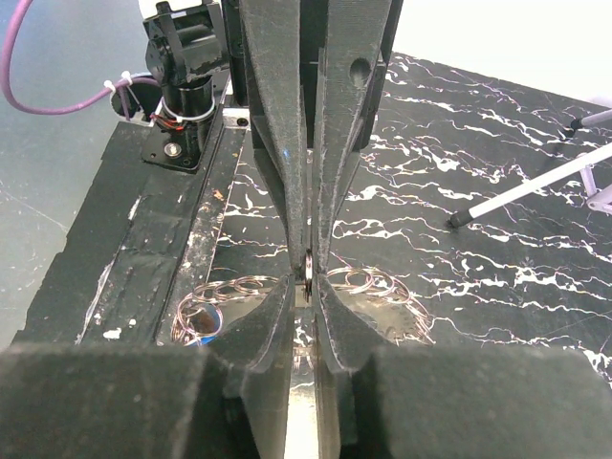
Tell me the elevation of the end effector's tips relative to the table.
I'd estimate 0.250 m.

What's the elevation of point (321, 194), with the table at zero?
Its height is 0.274 m.

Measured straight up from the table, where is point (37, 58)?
Its height is 0.000 m.

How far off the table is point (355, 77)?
Its height is 0.301 m.

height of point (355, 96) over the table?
Its height is 0.298 m.

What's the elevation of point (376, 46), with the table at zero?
It's 0.311 m up.

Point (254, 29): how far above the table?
Its height is 0.308 m.

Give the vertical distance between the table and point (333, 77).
It's 0.301 m up.

